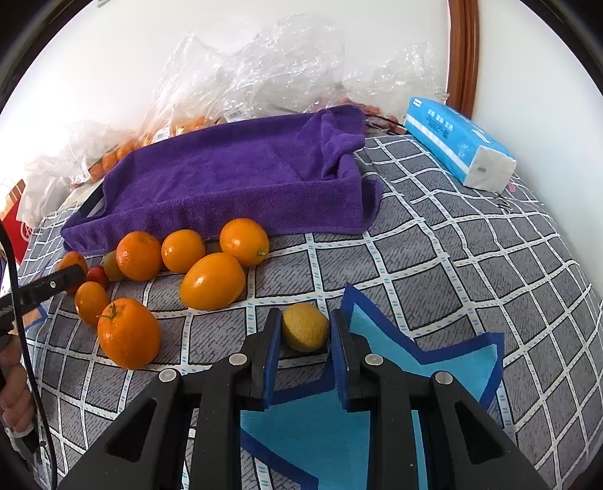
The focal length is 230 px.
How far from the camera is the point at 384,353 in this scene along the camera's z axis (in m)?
0.11

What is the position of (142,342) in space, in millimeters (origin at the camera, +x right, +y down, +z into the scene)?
(-88, 46, 96)

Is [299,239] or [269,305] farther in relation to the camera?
[299,239]

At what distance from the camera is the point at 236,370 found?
0.07m

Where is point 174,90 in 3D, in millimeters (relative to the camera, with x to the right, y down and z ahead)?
(-248, -314, 301)

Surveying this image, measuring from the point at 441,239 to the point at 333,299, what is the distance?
0.09m

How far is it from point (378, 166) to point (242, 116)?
0.24m

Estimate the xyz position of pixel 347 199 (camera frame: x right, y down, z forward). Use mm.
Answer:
(29, -39, 155)

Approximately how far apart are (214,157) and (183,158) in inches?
2.38

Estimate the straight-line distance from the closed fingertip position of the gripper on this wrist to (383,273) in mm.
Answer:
55

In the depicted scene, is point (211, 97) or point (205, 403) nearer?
point (205, 403)

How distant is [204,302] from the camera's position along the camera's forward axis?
0.400ft

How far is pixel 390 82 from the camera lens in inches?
12.34

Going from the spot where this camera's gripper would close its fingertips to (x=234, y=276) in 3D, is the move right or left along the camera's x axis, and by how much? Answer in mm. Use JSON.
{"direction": "left", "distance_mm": 42}

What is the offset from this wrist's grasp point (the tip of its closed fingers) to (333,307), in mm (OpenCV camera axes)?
(14, -8, 0)

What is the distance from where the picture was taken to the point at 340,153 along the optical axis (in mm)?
185

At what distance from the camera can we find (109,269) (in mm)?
139

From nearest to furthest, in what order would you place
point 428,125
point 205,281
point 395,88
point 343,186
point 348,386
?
point 348,386 < point 205,281 < point 343,186 < point 428,125 < point 395,88

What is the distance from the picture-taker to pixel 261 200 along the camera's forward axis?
0.15m

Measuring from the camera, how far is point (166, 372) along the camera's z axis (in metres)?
0.06

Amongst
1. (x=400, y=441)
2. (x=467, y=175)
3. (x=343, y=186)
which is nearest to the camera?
(x=400, y=441)

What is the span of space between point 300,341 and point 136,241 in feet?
0.45

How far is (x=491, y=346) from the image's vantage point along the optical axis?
88 mm

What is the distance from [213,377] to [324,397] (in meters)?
0.06

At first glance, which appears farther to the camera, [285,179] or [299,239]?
[285,179]

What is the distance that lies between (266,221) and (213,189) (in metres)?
0.10

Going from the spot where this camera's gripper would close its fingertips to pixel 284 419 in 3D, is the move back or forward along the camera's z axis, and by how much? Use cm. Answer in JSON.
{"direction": "back", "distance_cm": 4.3}
